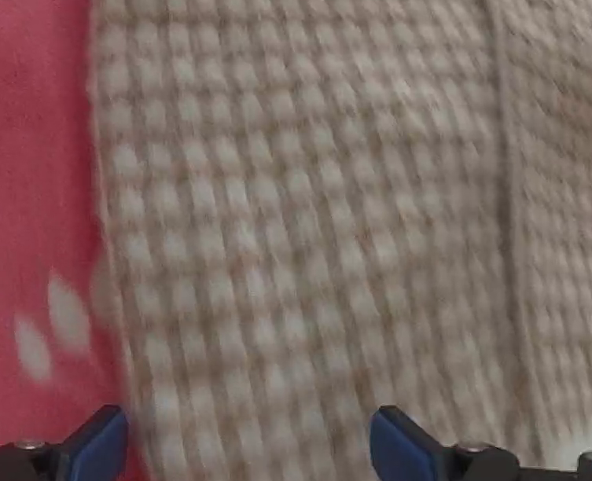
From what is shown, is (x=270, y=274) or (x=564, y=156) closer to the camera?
(x=270, y=274)

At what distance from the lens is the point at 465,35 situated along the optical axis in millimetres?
220

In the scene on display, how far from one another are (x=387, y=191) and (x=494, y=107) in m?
0.06

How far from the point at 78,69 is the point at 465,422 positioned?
0.578ft

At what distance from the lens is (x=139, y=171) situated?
0.547ft

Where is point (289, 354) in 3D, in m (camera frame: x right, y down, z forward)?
(-0.002, 0.033, 0.169)

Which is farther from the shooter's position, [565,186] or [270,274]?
[565,186]

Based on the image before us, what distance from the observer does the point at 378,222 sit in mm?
187

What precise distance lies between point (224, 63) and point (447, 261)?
0.325 feet

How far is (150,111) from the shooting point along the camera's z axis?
17.1cm

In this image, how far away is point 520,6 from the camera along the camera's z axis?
0.756 ft

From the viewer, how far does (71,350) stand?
0.525 ft

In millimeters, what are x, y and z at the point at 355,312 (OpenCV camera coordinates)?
(18, 22, 179)

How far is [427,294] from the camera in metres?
0.19

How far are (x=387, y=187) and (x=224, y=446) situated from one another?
96mm

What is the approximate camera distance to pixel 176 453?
152mm

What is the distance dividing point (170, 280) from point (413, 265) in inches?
3.08

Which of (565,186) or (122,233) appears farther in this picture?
(565,186)

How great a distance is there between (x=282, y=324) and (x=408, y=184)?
0.06 m

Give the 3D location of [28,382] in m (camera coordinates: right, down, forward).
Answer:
(-0.077, 0.041, 0.154)

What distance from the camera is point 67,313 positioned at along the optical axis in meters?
0.16
